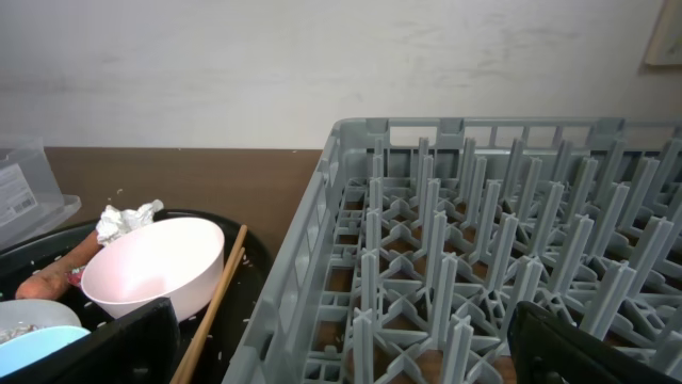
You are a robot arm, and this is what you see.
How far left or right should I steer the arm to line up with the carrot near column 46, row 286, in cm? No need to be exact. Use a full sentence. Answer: Seen from the wrist camera, the carrot near column 46, row 286 is offset from the fingertips by 28 cm to the left.
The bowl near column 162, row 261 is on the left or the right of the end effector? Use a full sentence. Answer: With the gripper as reference, the bowl near column 162, row 261 sits to the left.
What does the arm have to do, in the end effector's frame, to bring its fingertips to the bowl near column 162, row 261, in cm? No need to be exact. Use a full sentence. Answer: It's 18 cm to the left, 15 cm down and 22 cm forward.
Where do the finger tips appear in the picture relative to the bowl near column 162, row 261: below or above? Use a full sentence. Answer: The finger tips appear below the bowl near column 162, row 261 in the picture.
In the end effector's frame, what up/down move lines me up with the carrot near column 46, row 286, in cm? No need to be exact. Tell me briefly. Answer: Move the gripper 14 cm down.
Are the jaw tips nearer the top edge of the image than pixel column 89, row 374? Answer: Yes.
